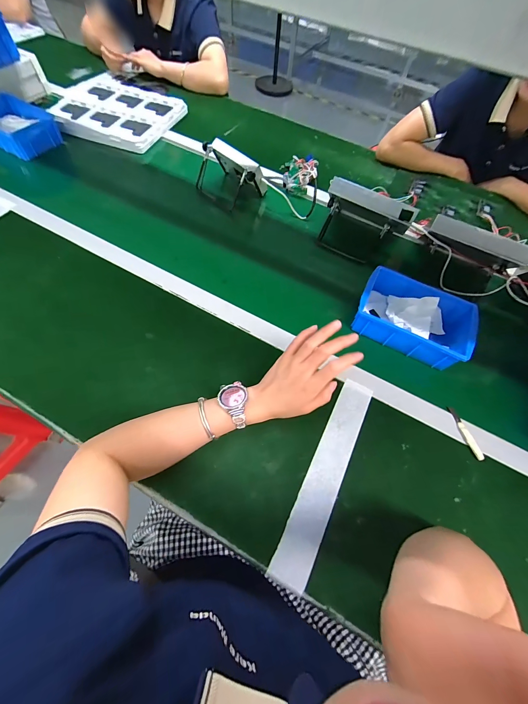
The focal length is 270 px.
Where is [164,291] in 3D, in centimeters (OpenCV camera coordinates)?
(-19.8, -12.0, 54.3)

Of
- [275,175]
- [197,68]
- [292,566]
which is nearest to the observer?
[292,566]

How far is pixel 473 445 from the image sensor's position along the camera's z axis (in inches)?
17.24

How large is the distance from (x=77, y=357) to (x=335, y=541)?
0.494 metres

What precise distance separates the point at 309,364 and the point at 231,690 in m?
0.293

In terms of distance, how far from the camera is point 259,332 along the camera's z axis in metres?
0.514

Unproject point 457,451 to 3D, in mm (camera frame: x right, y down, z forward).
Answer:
(310, 160, 439)

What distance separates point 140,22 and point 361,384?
55.83 inches

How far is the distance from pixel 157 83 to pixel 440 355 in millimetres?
1222

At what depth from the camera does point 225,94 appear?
0.933 m

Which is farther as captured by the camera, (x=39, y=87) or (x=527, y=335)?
(x=39, y=87)

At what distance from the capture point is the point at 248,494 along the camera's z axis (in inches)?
15.34

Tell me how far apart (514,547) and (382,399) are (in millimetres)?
256

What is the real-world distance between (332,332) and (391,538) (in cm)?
29.0

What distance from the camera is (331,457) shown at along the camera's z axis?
16.62 inches

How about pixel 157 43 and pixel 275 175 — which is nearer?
pixel 275 175

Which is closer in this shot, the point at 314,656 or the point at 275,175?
the point at 314,656

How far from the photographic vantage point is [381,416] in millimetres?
450

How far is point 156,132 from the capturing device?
2.557 ft

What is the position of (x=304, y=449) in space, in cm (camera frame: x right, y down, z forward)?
(6.3, 15.1, 42.4)

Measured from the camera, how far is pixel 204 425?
14.94 inches

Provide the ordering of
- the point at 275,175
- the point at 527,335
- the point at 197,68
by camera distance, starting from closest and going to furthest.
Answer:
the point at 527,335 → the point at 275,175 → the point at 197,68

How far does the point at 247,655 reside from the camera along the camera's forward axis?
230 mm
